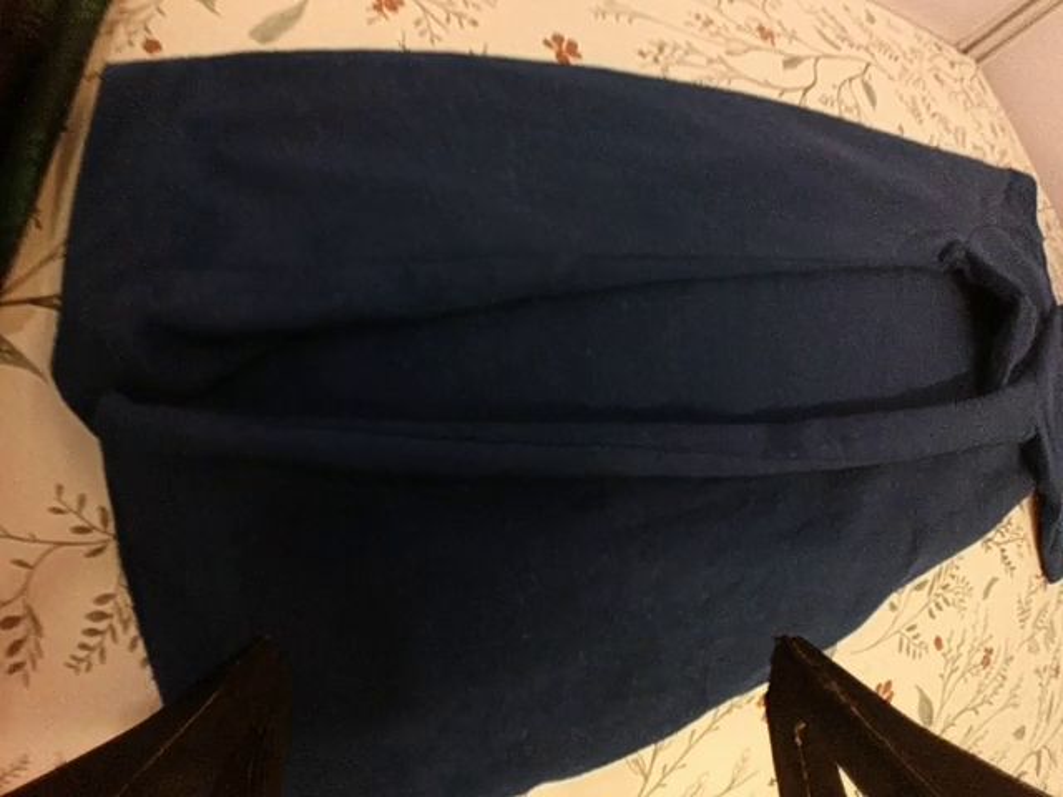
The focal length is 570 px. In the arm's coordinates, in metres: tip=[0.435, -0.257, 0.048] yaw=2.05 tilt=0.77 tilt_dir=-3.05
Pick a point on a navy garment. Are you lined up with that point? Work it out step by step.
Navy garment: at (519, 389)
Going straight down, the gripper lands at: (474, 640)
Gap right in the picture ≈ 0.012 m
Gap up in the picture ≈ 0.065 m
Picture right, in the arm's axes = (cos(yaw), sin(yaw)) = (cos(2.05), sin(2.05)) = (-0.461, 0.887)
Picture up, in the arm's axes = (-sin(yaw), cos(yaw)) = (-0.887, -0.461)
Move = gap right * picture right + gap up * picture up = 0.012 * (-0.461, 0.887) + 0.065 * (-0.887, -0.461) = (-0.063, -0.019) m
Target = tip + move = (0.435, -0.257) + (-0.063, -0.019) = (0.372, -0.276) m
Distance to move = sqrt((-0.063)^2 + (-0.019)^2) = 0.066 m
Lined up (within 0.02 m)? 0.066 >= 0.02, so no
